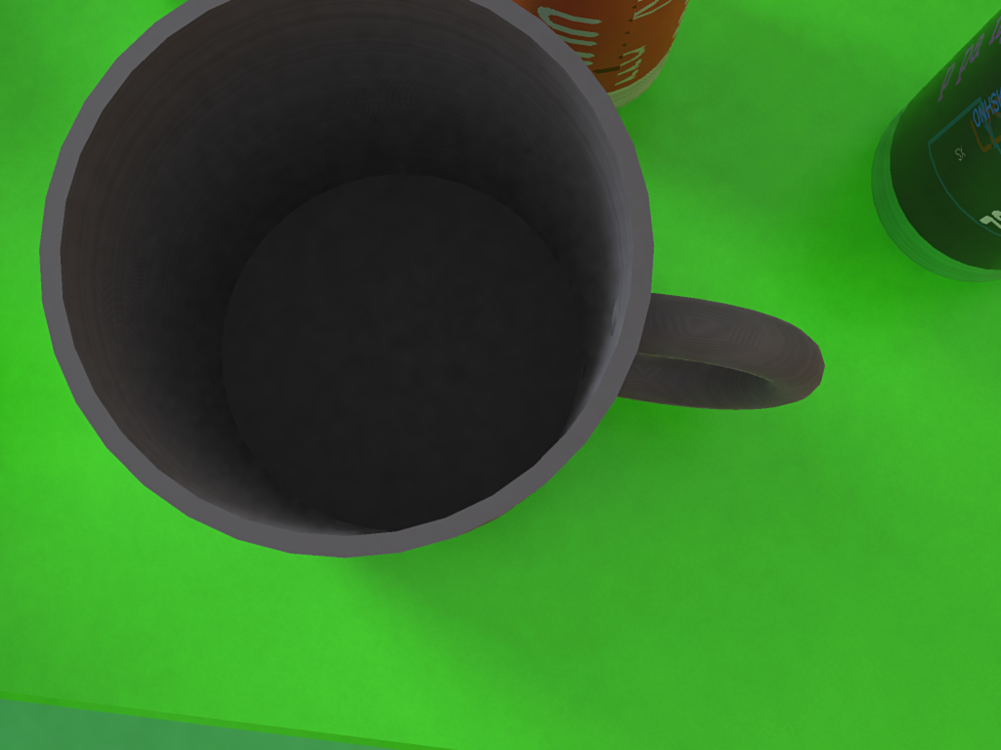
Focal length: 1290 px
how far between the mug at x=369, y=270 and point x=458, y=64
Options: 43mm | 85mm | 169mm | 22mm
85mm

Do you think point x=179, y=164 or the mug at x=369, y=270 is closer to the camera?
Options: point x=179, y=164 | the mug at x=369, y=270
point x=179, y=164

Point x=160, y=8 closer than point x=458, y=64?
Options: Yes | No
No

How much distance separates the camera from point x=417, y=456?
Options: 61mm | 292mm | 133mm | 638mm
292mm

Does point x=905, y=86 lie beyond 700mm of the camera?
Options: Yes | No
No

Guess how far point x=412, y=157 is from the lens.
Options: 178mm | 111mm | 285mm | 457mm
285mm

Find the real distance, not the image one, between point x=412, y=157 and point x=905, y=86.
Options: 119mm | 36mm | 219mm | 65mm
119mm

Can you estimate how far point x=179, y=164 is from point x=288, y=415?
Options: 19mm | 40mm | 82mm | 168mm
82mm

